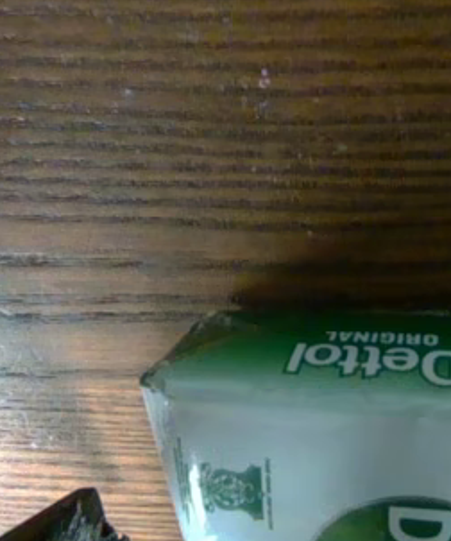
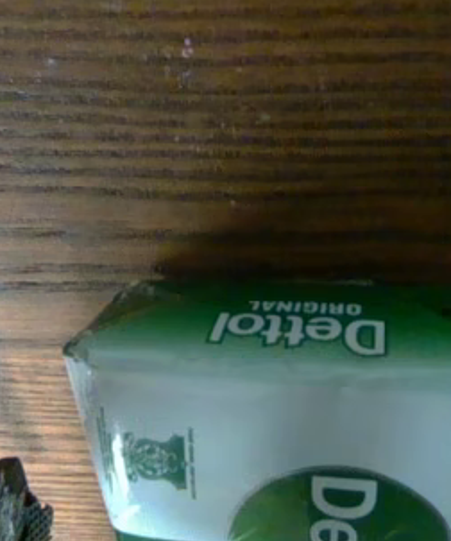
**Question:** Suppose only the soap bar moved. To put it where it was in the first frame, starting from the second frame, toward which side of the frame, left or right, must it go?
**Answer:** Right

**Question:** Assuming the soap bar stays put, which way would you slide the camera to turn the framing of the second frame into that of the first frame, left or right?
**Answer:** Left

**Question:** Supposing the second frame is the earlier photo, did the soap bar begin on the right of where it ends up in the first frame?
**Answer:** No

